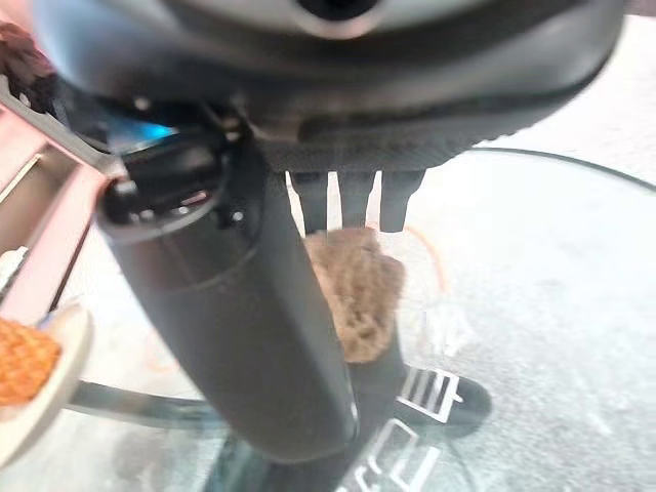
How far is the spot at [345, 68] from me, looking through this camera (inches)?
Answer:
1.8 inches
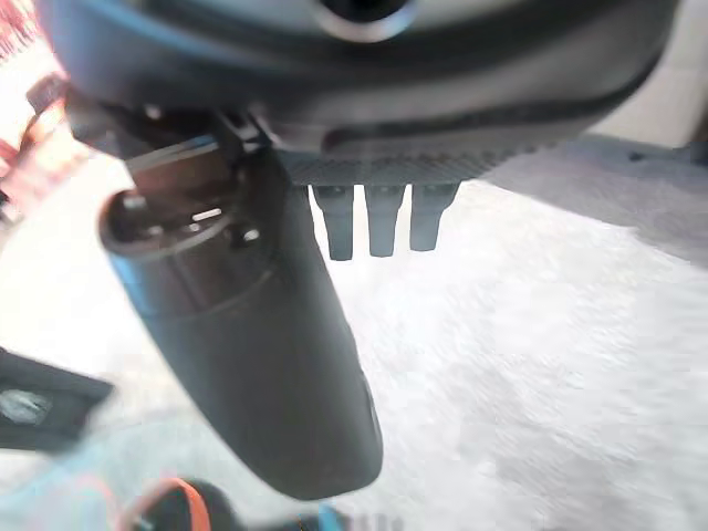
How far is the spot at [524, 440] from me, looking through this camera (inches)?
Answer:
19.5 inches
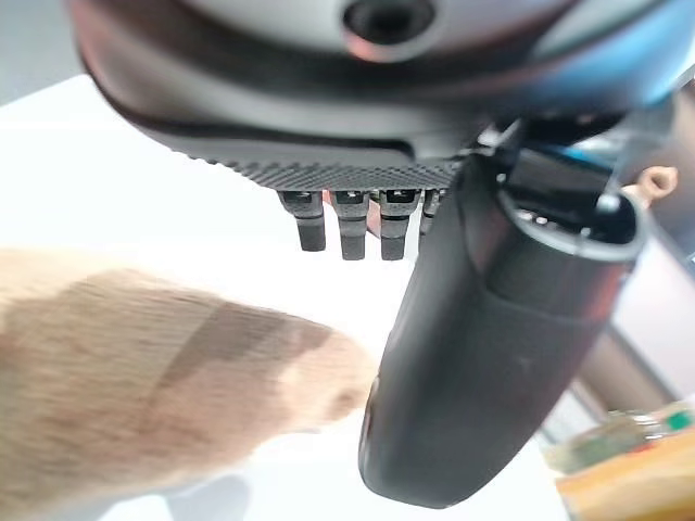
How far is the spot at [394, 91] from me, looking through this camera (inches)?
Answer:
1.8 inches
